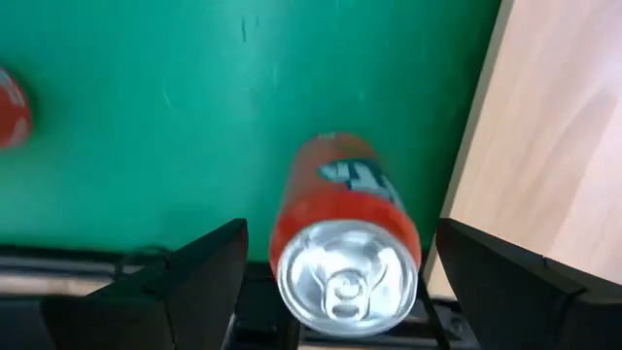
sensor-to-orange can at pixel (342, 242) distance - 91 mm
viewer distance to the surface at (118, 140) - 207 mm
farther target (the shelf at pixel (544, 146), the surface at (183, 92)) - the surface at (183, 92)
